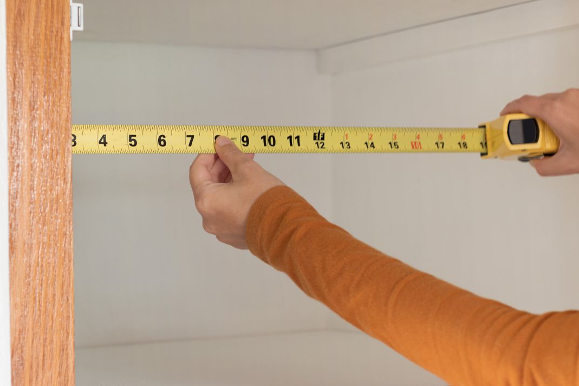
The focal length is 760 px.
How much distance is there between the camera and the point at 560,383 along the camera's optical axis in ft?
1.88

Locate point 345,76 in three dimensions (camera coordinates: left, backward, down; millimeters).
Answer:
(-140, -1899, -294)

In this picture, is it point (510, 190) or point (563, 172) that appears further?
point (510, 190)

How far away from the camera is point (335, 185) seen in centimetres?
197

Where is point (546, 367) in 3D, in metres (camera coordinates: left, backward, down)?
(-0.20, -0.58, 0.13)

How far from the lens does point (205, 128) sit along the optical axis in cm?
92

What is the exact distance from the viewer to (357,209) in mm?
1900

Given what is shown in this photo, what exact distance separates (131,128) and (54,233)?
7.1 inches

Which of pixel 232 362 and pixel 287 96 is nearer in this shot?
pixel 232 362

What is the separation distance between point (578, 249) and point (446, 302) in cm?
84

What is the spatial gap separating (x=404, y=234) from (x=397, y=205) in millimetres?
71

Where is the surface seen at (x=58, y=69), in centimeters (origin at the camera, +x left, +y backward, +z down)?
(23, -77, -13)

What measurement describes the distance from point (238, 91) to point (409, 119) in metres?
0.42

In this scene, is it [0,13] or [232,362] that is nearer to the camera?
[0,13]

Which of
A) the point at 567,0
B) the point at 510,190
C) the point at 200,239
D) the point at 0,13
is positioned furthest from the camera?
the point at 200,239

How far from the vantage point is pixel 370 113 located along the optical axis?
1830mm

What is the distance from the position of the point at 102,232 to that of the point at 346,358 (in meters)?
0.63

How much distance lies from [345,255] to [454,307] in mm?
112

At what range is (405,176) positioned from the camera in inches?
69.5

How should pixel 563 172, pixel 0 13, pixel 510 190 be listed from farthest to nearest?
pixel 510 190 → pixel 563 172 → pixel 0 13

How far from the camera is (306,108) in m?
1.92

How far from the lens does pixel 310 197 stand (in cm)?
195

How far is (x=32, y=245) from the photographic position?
0.76 meters
